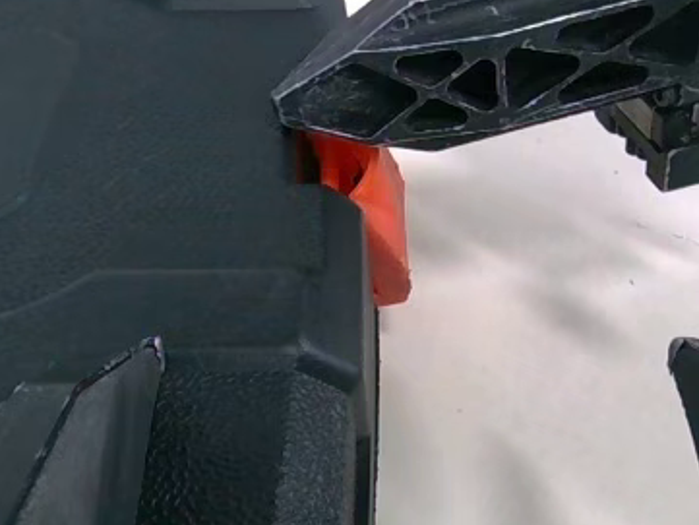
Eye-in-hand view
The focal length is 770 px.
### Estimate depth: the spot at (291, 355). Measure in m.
approximately 0.107m

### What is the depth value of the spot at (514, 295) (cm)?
approximately 19.9cm

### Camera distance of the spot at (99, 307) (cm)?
approximately 11.2cm

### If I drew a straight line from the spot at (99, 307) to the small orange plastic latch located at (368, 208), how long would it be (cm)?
approximately 5.3cm

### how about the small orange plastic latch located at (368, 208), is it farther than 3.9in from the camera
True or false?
true

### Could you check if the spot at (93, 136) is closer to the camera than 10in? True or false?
true

